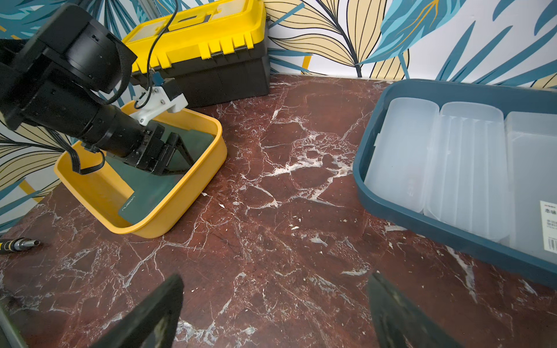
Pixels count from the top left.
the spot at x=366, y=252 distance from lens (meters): 0.274
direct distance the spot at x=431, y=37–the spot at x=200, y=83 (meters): 0.532
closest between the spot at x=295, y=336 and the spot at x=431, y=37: spot at x=295, y=336
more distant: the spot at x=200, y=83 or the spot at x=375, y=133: spot at x=200, y=83
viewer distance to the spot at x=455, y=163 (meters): 0.265
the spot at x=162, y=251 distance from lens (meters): 0.338
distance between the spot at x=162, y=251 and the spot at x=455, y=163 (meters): 0.467
